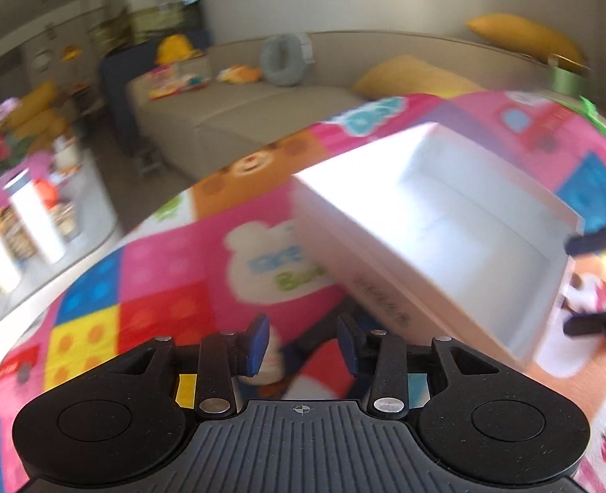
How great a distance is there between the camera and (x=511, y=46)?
587 mm

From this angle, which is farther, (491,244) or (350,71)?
(350,71)

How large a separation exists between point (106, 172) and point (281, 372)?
234.1 centimetres

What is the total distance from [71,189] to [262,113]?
758 millimetres

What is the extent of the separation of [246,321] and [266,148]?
0.882 feet

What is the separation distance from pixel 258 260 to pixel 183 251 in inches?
3.37

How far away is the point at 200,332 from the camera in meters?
0.216

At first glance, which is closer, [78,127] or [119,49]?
[119,49]

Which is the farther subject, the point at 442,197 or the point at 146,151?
the point at 146,151

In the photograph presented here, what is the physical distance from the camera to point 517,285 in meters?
0.204

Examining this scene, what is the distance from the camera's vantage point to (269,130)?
2.748 feet

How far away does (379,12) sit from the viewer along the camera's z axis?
102.4cm

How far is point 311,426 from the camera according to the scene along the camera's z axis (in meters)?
0.055

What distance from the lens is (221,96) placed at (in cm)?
127.5

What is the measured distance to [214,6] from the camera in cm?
175.9

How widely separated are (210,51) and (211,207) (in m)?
2.106

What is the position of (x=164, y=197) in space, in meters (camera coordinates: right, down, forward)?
(-0.719, -0.253, 1.403)

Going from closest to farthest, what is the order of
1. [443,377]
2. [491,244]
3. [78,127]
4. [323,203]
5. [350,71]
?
[443,377] < [323,203] < [491,244] < [350,71] < [78,127]

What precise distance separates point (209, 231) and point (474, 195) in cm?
29.0

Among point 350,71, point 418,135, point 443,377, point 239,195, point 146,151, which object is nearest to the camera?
point 443,377

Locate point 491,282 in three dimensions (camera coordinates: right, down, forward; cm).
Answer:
(16.0, 3.0, 21.2)

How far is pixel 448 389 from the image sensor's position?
62mm

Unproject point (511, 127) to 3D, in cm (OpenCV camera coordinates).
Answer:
(26.3, -15.1, 28.2)
